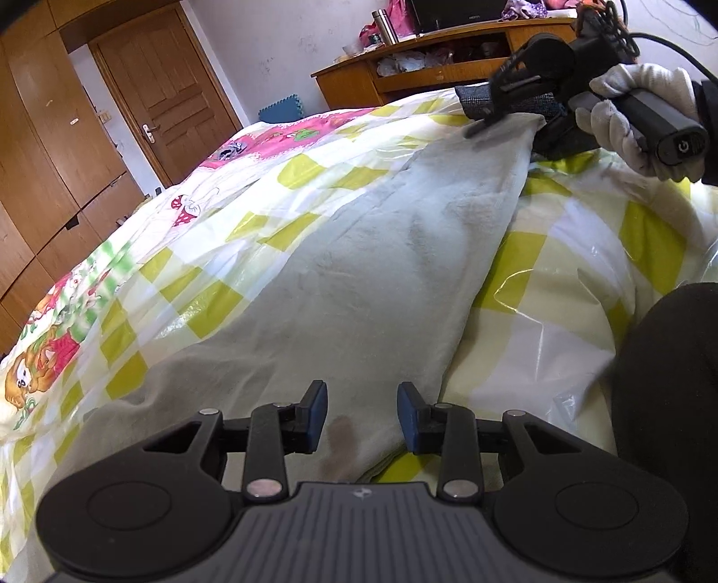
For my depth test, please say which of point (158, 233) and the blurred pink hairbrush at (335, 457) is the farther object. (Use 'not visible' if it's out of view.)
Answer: not visible
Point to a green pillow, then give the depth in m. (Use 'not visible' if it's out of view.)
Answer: not visible
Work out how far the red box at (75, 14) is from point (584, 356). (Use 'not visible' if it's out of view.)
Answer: not visible
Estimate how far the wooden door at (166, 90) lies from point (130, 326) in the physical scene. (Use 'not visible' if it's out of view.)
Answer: About 2.88 meters.
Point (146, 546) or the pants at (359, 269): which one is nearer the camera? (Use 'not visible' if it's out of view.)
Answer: Point (146, 546).
